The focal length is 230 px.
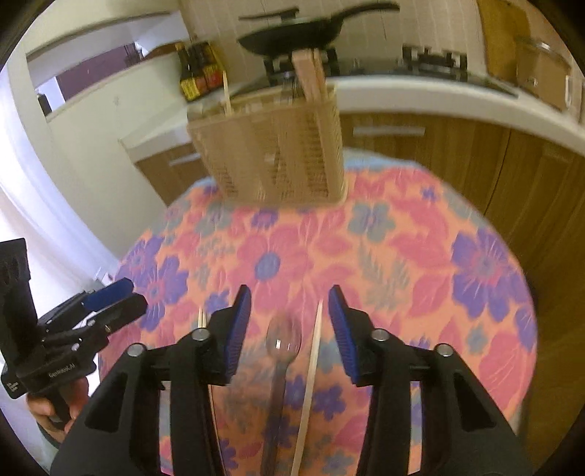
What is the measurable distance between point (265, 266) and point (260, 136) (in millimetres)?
147

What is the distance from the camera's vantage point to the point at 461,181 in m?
0.41

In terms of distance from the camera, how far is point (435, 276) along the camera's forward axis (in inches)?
7.70

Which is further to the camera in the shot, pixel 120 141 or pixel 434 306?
pixel 120 141

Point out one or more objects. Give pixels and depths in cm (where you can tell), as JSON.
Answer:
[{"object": "single chopstick", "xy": [311, 374], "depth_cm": 16.9}, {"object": "clear spoon", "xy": [282, 352]}, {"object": "white counter", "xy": [439, 95], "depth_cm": 27.3}]

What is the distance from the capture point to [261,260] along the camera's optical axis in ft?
0.87

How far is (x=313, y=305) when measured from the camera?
21.4 centimetres

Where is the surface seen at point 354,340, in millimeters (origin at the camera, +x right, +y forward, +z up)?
(24, 78, -39)

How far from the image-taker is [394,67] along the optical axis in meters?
0.37

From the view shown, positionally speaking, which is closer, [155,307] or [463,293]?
[463,293]

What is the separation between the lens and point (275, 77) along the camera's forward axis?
531 mm

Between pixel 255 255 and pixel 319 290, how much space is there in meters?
0.09

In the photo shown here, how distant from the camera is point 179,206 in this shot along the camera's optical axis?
38.7 cm

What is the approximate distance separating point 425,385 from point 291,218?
25.5cm

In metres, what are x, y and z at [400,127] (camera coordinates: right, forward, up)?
(0.210, 0.359, 0.212)

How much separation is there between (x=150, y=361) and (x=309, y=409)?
149mm

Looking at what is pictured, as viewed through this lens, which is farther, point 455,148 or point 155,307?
point 455,148

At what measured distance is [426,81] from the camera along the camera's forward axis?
304 millimetres
